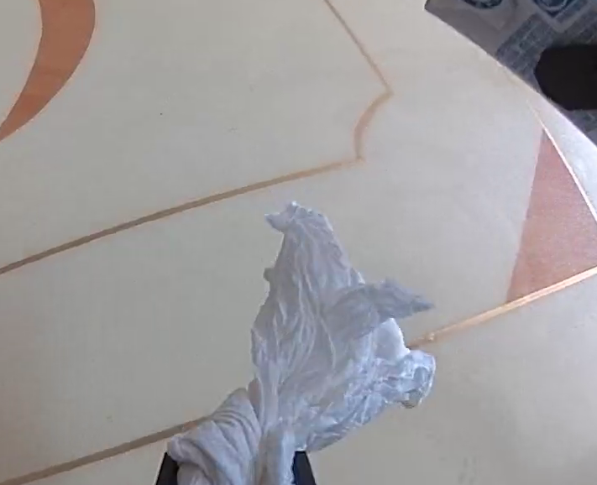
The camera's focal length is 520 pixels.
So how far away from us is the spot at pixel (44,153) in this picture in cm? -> 25.1 cm
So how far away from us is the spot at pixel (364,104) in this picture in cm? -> 29.3 cm
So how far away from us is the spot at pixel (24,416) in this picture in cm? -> 19.5 cm
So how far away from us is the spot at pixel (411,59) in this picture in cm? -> 31.7 cm
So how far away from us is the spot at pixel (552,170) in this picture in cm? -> 29.9 cm
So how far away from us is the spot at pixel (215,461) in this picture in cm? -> 9.6 cm
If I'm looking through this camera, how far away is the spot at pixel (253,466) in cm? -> 9.9 cm
